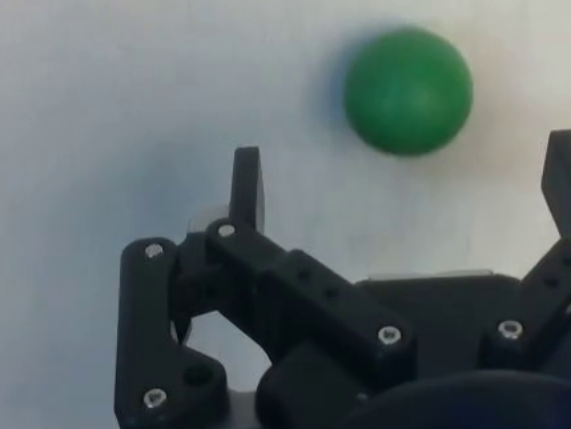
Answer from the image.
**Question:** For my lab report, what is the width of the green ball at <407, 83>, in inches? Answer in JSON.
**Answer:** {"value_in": 1.6}

